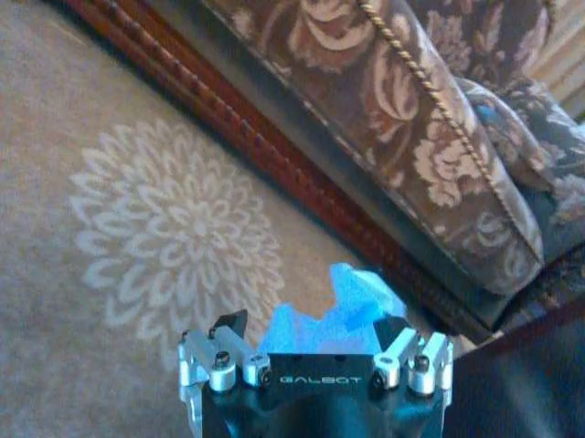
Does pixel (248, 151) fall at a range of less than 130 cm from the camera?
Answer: Yes
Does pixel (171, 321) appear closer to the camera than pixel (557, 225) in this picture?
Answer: Yes
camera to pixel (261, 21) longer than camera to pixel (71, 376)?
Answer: Yes
